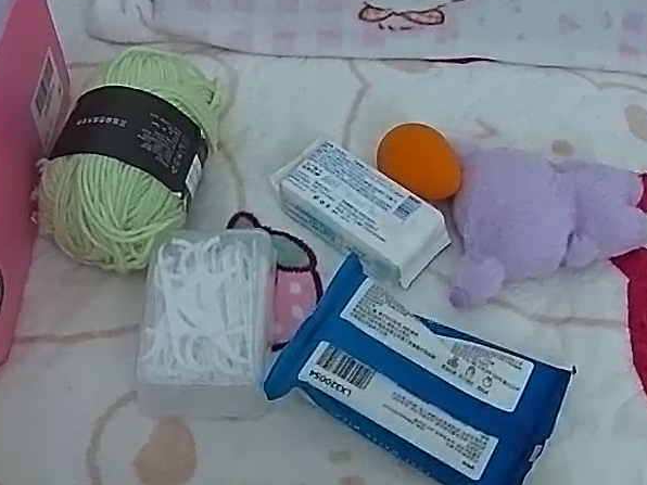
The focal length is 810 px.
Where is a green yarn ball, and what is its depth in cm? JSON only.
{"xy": [109, 213], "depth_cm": 35.0}
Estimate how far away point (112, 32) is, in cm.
46.0
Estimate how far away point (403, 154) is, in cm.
38.7
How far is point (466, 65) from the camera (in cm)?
45.0
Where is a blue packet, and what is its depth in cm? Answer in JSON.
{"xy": [465, 408], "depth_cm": 32.8}
